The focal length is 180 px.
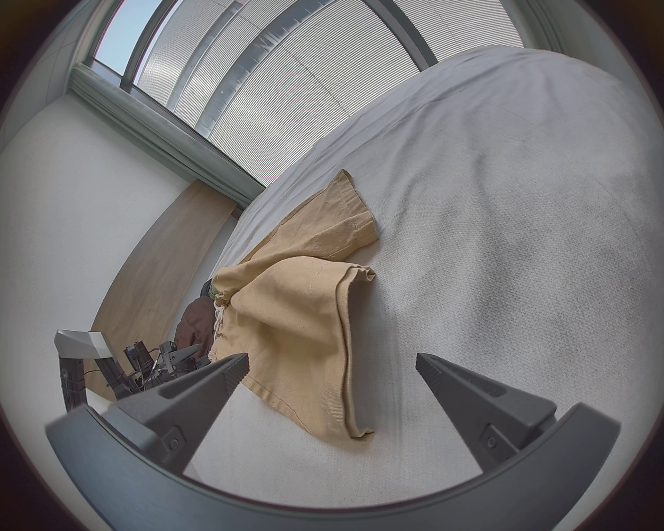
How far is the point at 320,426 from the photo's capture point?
0.126 metres

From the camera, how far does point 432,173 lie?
0.608 ft

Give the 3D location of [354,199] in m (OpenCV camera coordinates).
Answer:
(0.034, -0.100, 0.258)

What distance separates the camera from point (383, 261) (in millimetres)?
177

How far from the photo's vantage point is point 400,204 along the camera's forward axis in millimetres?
197

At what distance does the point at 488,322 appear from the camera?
0.292 feet

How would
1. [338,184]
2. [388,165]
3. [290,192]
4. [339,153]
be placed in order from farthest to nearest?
[290,192], [339,153], [338,184], [388,165]

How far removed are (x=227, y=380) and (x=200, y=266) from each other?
117.3cm

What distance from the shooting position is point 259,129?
0.953m

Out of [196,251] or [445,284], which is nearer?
[445,284]

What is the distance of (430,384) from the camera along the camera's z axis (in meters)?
0.072

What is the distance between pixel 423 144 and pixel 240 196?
1.360 metres

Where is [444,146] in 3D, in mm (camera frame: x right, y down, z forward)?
(157, -164, 193)

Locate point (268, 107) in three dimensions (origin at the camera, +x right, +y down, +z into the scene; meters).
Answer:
(-0.387, -0.978, 0.844)

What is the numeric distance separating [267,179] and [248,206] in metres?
0.256

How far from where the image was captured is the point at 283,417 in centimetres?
15.8

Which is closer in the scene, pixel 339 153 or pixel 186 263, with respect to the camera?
pixel 339 153

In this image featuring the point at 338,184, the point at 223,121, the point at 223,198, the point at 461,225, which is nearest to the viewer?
the point at 461,225

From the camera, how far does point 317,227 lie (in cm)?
30.1

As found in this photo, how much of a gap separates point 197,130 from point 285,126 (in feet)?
2.301

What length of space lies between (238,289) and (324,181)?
31.4 centimetres

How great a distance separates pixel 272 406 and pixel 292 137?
132.6 cm

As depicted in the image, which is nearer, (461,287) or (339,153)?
(461,287)
